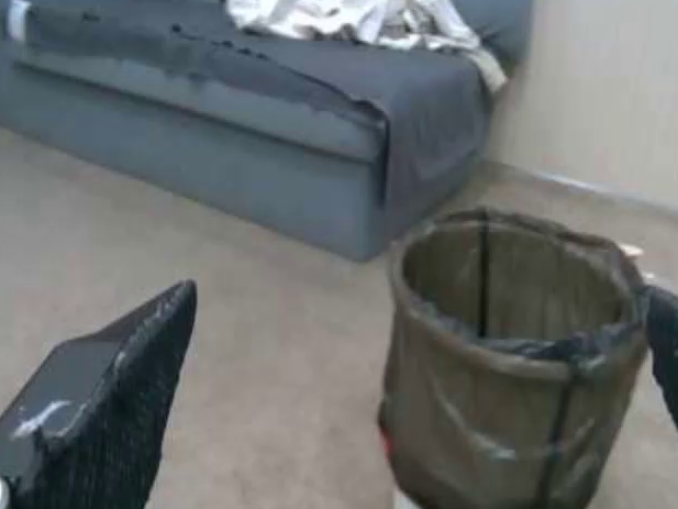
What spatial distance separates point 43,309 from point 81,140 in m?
0.676

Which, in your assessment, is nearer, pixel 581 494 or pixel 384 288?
pixel 581 494

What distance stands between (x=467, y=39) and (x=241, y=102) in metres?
0.595

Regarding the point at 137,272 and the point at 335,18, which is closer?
the point at 137,272

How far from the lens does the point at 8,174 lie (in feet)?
4.615

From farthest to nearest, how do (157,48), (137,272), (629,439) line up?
1. (157,48)
2. (137,272)
3. (629,439)

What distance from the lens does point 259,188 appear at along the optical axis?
1196mm

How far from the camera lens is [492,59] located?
1392 millimetres

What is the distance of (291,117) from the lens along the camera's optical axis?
108.0 cm

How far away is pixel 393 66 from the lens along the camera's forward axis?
1.126 meters

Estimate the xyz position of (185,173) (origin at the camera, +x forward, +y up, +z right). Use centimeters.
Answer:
(131.1, 14.3, -36.7)

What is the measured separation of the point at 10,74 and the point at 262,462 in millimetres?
1383

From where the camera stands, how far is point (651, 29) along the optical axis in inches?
54.22

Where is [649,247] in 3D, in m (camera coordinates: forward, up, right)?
(1.239, 0.011, 0.733)

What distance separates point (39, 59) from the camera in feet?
4.775

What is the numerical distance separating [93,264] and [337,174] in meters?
0.492

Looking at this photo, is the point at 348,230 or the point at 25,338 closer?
the point at 25,338

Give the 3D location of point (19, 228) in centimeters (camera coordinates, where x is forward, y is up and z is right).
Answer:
(116.3, 4.0, -67.9)

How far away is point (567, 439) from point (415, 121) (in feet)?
2.256

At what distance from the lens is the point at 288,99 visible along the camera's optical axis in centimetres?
107.7

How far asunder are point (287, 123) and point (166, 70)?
335 mm

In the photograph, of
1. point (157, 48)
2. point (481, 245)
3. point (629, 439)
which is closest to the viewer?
point (481, 245)

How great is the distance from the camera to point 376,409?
0.766 metres
